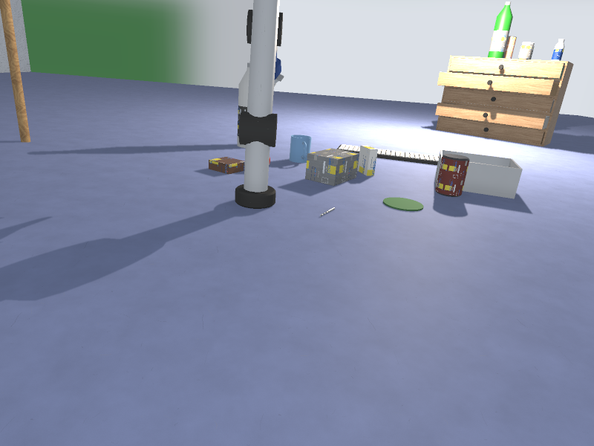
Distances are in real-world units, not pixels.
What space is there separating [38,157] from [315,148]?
98.9cm

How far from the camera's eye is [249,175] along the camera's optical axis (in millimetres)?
921

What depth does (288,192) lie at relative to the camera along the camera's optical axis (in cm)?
106.9

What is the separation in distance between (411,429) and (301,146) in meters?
1.123

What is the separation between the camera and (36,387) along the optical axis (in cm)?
39.1

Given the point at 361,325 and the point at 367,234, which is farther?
the point at 367,234

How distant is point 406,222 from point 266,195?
323mm

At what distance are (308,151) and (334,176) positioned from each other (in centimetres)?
29.5

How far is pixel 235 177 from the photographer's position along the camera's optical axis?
1.173 metres

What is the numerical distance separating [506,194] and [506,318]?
0.737 metres

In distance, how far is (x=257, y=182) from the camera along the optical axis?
92.5cm

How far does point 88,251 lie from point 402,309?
1.641 feet

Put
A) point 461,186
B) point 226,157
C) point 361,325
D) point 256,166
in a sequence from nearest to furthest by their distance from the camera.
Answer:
point 361,325 < point 256,166 < point 461,186 < point 226,157

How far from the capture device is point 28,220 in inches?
30.05

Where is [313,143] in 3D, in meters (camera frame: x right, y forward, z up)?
(0.075, 1.835, 0.358)

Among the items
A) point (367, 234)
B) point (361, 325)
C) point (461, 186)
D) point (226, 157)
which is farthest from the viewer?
point (226, 157)

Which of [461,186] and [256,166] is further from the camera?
[461,186]

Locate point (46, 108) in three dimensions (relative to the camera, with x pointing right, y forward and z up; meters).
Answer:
(-1.343, 2.191, 0.615)

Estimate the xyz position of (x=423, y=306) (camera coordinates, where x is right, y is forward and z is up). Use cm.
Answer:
(18.2, 58.8, -12.0)

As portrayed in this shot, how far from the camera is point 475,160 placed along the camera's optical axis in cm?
135.8

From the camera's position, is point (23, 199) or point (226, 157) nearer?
point (23, 199)

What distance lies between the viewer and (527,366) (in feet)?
1.578

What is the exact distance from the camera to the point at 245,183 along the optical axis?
3.077 feet
